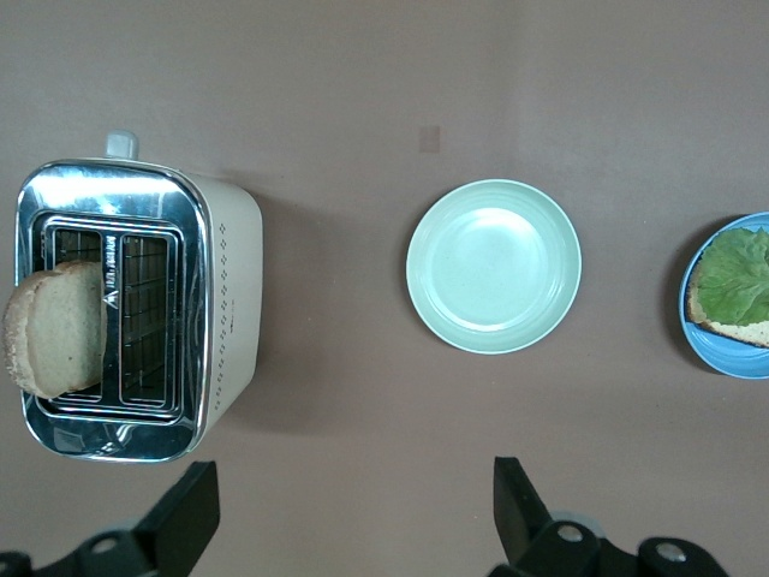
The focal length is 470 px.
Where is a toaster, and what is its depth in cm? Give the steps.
Location: (172, 235)
Opposite edges: (139, 161), (139, 460)
Size in pixels = 460 - 161 = 299 px
Physical size ~ 24.5 cm
Distance from the camera = focal length * physical size / size in pixels = 470 * 24.5 / 299 = 38.5 cm
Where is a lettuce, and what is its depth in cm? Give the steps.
Location: (733, 287)
Opposite edges: (732, 230), (732, 323)
Size in pixels = 323 - 230 = 93 px
Physical size ~ 10.6 cm
Distance from the camera = focal length * physical size / size in pixels = 470 * 10.6 / 93 = 53.6 cm
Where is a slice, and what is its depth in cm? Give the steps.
Location: (54, 319)
Opposite edges: (54, 269), (54, 396)
Size in pixels = 396 - 269 = 127 px
Physical size ~ 9.6 cm
Distance from the camera = focal length * physical size / size in pixels = 470 * 9.6 / 127 = 35.5 cm
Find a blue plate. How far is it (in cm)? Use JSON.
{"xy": [738, 360], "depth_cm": 55.5}
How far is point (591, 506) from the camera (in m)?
0.599
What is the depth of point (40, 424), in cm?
37.7
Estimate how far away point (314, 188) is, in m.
0.533
